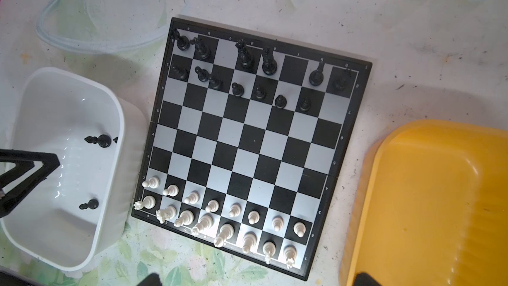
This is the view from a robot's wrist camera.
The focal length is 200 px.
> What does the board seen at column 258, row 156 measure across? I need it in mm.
279 mm.
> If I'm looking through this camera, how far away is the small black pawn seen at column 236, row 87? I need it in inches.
10.4 in.
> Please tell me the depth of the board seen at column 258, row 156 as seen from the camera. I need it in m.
0.275 m.
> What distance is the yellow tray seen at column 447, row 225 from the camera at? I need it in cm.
25.7 cm.
